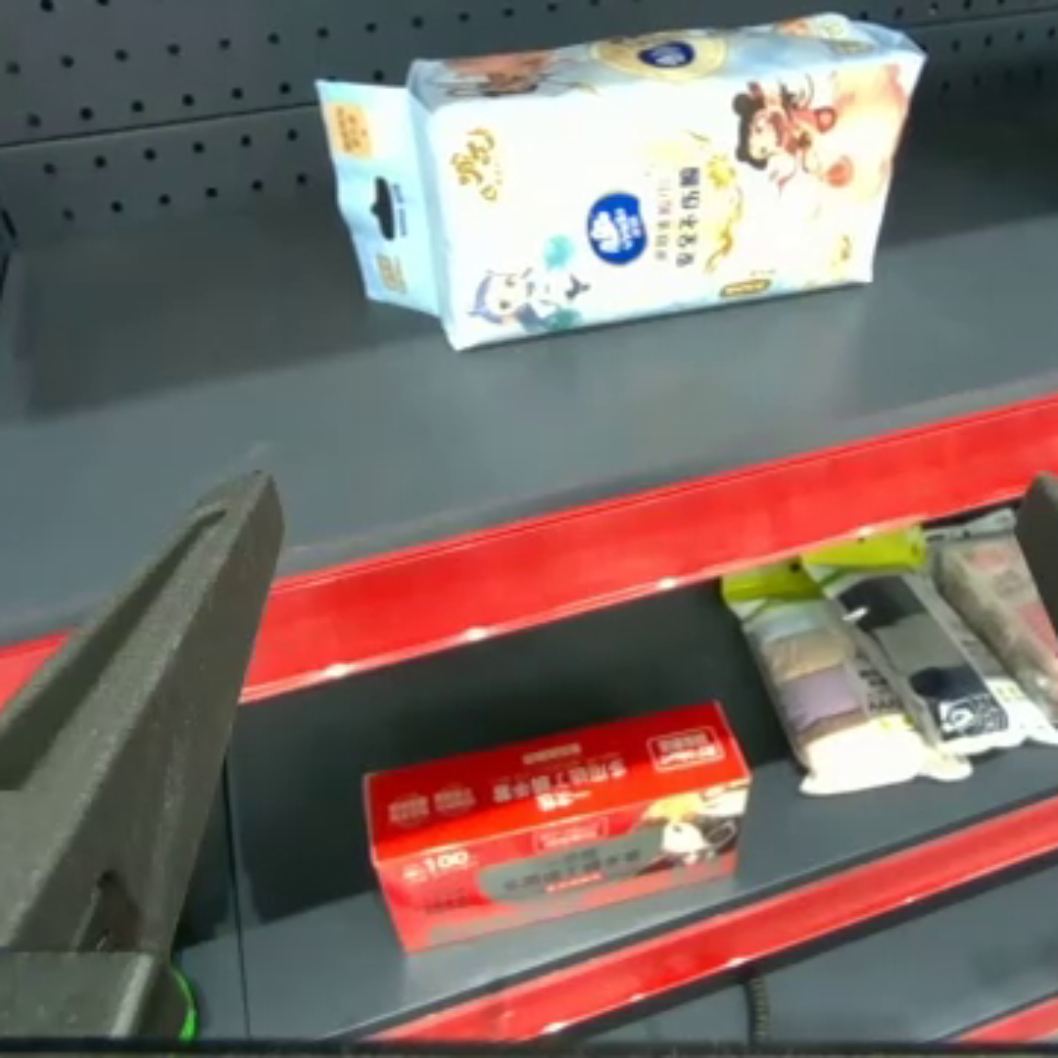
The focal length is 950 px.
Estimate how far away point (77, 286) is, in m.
0.476
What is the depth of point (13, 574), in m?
0.326
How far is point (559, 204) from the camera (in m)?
0.382
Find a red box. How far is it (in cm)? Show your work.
Pixel: (559, 809)
Edges: (374, 866), (750, 784)
Span in the image = sqrt((750 - 374)**2 + (866 - 784)**2) = 385 px
Real span ~ 23.2 cm
Depth = focal length * real span / span in the image = 950 * 23.2 / 385 = 57.2 cm
